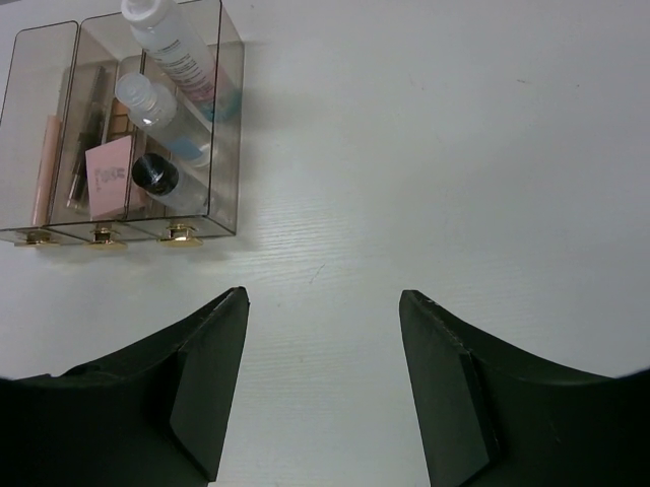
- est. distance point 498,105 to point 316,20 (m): 0.209
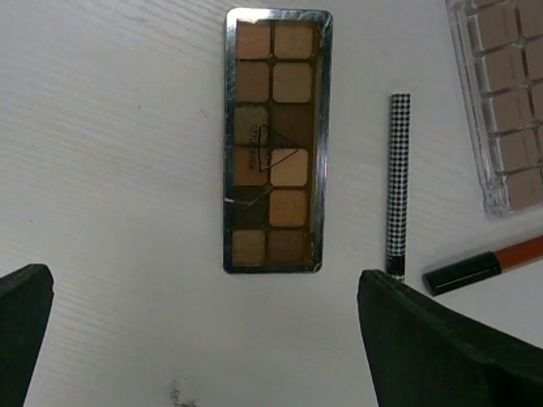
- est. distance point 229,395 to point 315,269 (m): 0.086
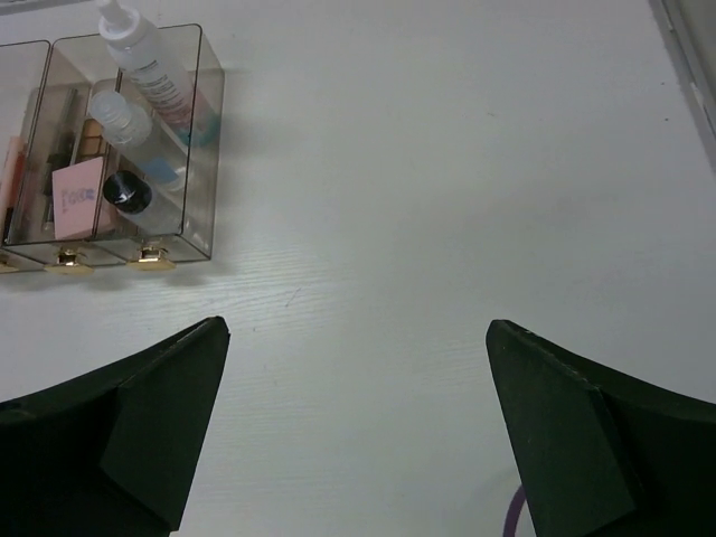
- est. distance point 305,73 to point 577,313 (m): 0.353
